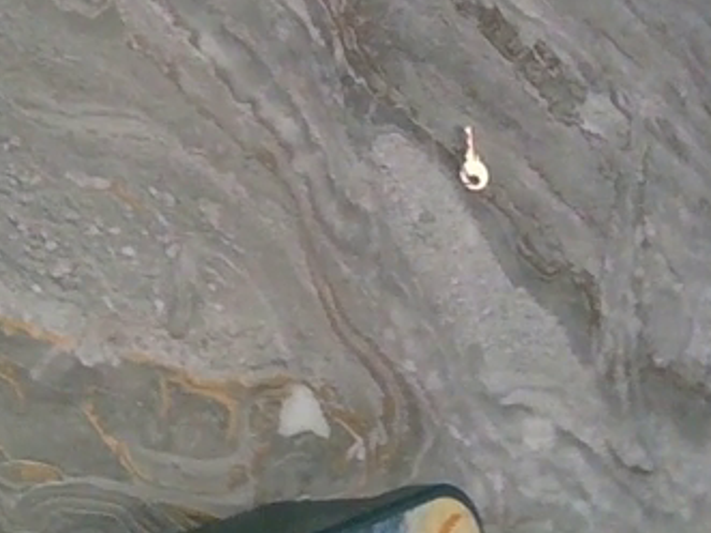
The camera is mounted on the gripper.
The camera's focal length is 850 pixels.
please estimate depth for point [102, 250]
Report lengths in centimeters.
25.7
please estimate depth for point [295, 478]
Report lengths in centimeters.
28.8
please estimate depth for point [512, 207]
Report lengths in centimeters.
40.8
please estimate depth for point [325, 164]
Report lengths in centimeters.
32.9
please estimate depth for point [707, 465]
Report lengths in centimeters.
47.9
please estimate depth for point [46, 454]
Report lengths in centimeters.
23.5
